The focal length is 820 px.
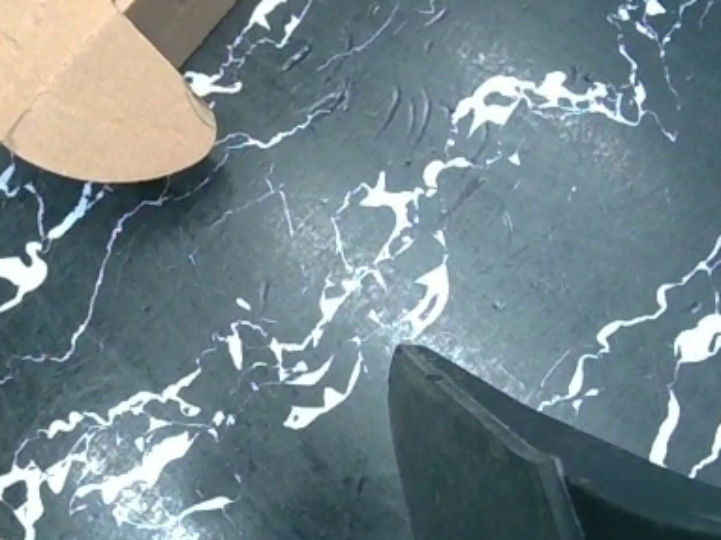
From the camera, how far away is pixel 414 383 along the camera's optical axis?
0.454 feet

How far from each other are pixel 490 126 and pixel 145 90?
0.13 metres

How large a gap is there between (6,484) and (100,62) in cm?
15.5

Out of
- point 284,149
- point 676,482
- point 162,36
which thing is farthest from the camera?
point 284,149

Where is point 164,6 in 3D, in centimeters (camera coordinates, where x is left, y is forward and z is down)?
(6.6, 26.6, -8.9)

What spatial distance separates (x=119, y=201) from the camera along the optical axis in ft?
0.98

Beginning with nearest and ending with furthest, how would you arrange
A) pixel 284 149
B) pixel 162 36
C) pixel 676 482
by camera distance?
pixel 676 482, pixel 162 36, pixel 284 149

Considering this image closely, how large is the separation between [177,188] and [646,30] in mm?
178

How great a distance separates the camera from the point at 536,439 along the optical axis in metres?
0.10

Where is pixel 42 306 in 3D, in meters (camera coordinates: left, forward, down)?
(0.119, 0.290, 0.014)

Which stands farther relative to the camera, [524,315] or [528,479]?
[524,315]

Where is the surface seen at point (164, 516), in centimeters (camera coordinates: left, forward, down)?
(6.9, 27.8, 8.7)

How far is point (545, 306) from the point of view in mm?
296

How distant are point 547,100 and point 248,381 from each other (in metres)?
0.15

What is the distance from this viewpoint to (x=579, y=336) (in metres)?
0.29

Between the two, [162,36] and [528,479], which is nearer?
[528,479]

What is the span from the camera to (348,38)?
312 mm

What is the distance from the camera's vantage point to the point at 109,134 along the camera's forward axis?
0.810ft

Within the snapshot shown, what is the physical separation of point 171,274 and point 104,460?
0.07m

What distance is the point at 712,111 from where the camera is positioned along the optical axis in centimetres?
31.0

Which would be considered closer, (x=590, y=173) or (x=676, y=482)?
(x=676, y=482)

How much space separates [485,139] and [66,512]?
20.1 cm

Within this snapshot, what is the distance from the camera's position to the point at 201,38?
0.31 metres
